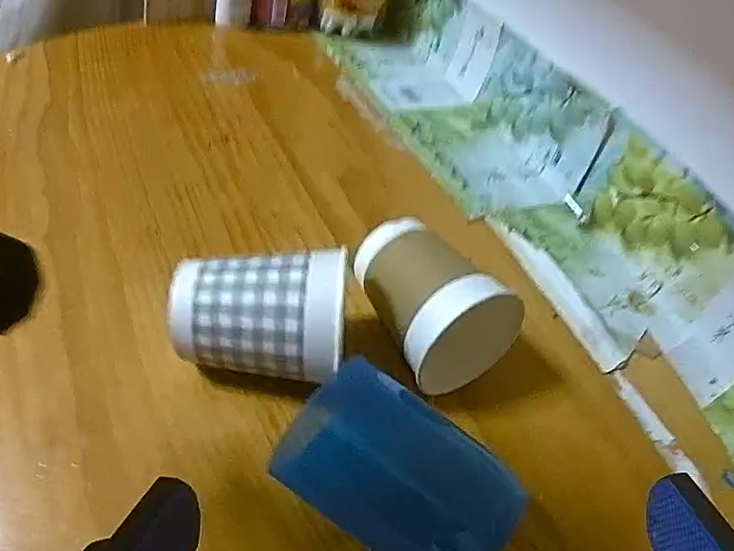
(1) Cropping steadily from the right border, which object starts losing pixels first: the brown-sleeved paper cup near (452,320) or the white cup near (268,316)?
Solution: The brown-sleeved paper cup.
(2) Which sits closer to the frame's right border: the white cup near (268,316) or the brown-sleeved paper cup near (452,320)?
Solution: The brown-sleeved paper cup.
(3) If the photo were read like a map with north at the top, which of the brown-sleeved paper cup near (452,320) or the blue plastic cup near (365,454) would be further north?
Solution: The brown-sleeved paper cup.
